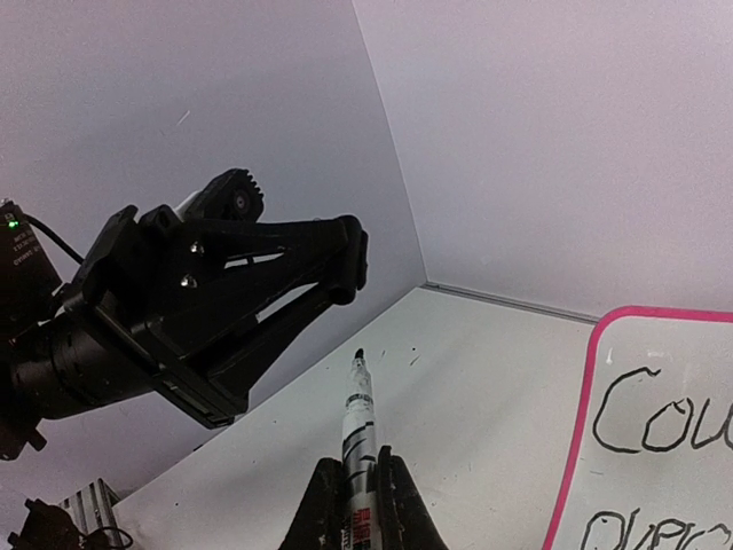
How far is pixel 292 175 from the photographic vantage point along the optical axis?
625 millimetres

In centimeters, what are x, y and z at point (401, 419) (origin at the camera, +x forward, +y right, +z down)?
(50.5, 5.9, 19.3)

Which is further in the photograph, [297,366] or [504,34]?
[297,366]

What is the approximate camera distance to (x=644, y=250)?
46.4 cm

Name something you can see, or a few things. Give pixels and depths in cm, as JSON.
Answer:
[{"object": "marker", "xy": [356, 431], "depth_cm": 10.2}]

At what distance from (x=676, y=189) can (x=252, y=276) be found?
53.4 cm

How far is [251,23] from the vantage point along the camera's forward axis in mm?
520

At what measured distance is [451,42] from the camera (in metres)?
0.539

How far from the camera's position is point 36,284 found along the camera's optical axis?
0.154m

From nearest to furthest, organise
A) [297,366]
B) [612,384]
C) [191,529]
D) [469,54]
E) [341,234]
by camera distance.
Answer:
[341,234]
[612,384]
[191,529]
[469,54]
[297,366]

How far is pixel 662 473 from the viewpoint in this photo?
153mm

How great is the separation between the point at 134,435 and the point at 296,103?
0.586 m

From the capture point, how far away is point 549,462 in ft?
1.212

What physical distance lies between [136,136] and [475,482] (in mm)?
600

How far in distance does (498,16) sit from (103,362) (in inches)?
23.84

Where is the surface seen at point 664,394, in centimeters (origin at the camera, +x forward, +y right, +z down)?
(15.9, 16.4, 6.3)

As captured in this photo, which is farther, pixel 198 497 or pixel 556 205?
pixel 556 205

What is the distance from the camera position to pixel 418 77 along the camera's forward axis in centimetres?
62.4
